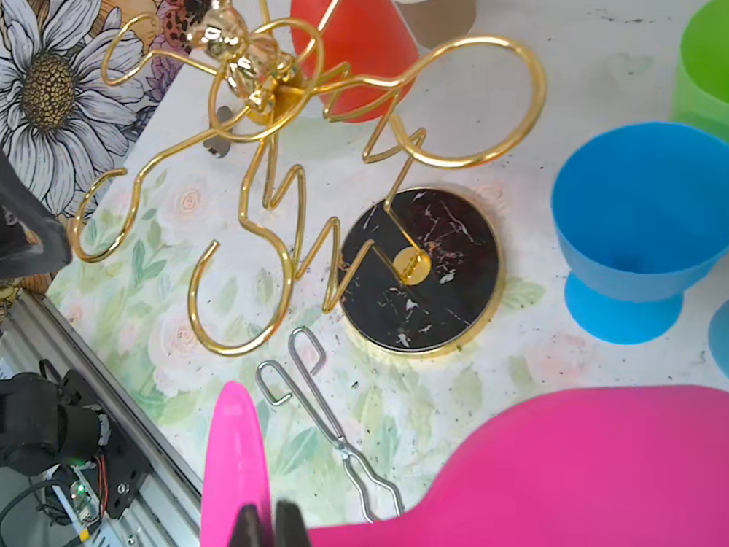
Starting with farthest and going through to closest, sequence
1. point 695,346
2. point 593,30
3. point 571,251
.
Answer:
point 593,30 > point 695,346 > point 571,251

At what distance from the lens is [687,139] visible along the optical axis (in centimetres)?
29.6

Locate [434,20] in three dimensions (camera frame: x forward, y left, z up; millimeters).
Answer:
(510, -66, 241)

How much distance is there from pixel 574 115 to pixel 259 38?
362 millimetres

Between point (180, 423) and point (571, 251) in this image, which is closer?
point (571, 251)

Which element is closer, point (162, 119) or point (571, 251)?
point (571, 251)

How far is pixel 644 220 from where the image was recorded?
36.2 centimetres

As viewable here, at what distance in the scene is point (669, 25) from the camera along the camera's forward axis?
1.603 feet

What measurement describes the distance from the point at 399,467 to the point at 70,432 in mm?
337

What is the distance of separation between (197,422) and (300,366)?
0.139 meters

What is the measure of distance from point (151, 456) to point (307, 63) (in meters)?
0.463

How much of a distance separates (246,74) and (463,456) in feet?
0.571

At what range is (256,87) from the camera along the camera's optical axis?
0.225 meters

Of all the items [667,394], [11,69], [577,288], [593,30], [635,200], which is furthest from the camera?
[11,69]

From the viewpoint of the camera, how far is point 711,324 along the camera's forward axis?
41.1 centimetres

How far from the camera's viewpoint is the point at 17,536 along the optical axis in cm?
56.3

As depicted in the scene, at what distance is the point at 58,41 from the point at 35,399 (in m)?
0.481

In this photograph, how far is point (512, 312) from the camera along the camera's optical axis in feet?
1.498

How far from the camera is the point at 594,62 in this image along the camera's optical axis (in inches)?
19.73

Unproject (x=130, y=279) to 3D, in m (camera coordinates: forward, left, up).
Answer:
(0.632, 0.327, -0.009)

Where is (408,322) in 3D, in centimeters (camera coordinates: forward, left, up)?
(46.2, -3.4, -4.1)

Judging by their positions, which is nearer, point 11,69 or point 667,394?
point 667,394

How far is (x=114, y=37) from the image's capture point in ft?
2.255
